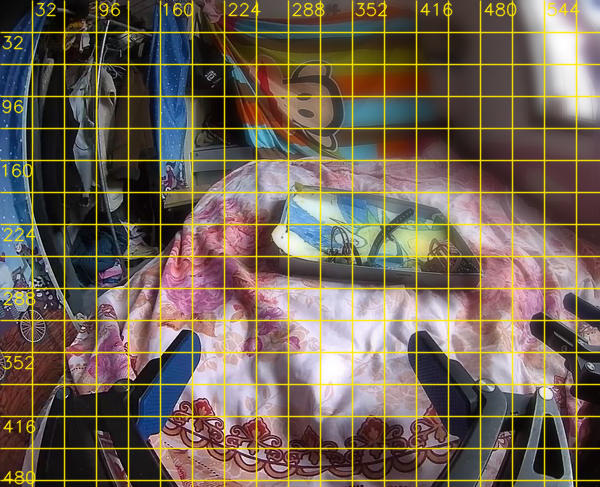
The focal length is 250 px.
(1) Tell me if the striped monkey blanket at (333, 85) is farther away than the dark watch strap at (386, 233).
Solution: Yep
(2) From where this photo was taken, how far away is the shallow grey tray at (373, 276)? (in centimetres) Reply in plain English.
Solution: Measured from the camera, the shallow grey tray at (373, 276) is 34.5cm away.
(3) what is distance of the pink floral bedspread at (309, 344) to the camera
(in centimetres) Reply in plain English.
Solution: The pink floral bedspread at (309, 344) lies at roughly 22.5cm from the camera.
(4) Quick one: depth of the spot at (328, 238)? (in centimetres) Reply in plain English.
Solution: The photo places the spot at (328, 238) at a depth of 43.8cm.
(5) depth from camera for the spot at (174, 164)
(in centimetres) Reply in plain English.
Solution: The estimated depth of the spot at (174, 164) from the camera is 103.9cm.
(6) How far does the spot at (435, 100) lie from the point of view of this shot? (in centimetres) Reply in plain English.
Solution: From the viewpoint of this photo, the spot at (435, 100) is 155.9cm away.
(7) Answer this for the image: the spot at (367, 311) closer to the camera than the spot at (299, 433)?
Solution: Nope
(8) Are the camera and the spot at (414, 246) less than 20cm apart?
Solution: Nope
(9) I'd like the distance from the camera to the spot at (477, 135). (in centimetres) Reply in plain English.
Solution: The camera is separated from the spot at (477, 135) by 139.3cm.
